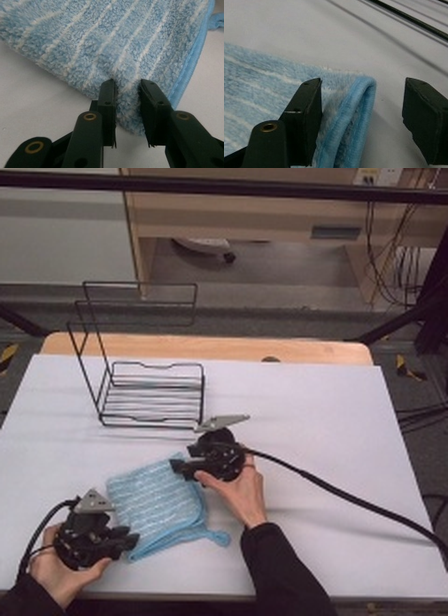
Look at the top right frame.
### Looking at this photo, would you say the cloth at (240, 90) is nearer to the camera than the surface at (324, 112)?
no

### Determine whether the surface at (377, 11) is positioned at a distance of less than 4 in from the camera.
no

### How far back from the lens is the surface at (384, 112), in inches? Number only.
5.1

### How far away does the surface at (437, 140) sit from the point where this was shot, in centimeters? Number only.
6.8

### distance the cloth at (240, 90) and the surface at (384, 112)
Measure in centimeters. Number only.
12.2

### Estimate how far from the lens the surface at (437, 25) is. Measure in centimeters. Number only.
15.4

